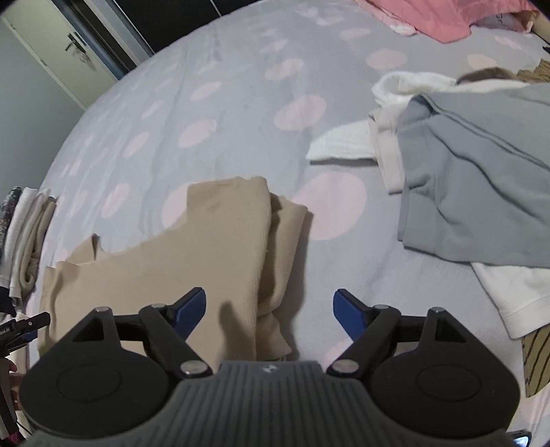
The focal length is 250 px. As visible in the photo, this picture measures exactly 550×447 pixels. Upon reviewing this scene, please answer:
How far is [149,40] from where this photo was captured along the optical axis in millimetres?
1714

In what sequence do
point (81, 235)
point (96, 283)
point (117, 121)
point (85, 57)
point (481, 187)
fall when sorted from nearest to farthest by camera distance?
point (481, 187) → point (96, 283) → point (81, 235) → point (117, 121) → point (85, 57)

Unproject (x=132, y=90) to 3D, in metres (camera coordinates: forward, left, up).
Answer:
(0.790, 0.542, 0.549)

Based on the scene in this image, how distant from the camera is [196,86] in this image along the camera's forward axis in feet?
1.64

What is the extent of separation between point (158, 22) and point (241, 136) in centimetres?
236.9

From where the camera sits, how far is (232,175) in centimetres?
29.5

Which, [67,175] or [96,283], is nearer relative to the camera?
[96,283]

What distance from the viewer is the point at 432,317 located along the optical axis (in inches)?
3.02

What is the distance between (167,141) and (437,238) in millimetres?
424

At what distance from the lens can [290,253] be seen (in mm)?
194

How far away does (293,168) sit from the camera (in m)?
0.27

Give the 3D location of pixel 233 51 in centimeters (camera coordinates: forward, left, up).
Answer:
(55.2, 10.0, 47.2)

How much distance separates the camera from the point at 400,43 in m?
0.33

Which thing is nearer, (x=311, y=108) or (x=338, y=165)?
(x=338, y=165)

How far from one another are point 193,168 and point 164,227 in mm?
93

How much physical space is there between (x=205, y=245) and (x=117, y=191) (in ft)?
0.92

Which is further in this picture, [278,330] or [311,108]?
[311,108]

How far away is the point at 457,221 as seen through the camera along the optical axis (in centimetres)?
15.8

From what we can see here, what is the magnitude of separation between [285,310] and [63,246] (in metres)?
0.49

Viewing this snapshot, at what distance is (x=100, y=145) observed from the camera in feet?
1.96

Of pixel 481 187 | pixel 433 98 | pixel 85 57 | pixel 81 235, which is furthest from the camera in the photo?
pixel 85 57

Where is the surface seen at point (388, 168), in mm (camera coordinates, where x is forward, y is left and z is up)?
(205, -104, 55)

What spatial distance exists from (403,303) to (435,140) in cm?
14.1
